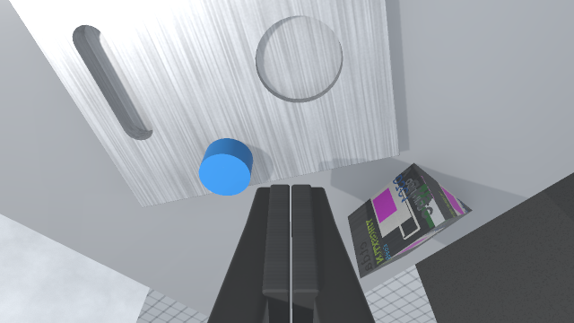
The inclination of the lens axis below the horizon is 56 degrees.
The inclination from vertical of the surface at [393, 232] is 0 degrees.
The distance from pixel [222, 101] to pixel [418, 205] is 4 inches.
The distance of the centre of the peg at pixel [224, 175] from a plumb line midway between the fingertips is 1 inch.
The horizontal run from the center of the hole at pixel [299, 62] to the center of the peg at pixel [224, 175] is 2 inches.
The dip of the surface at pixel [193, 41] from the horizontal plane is 0 degrees.
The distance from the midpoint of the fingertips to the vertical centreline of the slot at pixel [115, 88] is 3 inches.
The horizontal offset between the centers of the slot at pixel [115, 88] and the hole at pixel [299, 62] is 3 inches.
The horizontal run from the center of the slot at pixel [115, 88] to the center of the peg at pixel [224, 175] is 2 inches.
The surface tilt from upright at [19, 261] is 0 degrees.
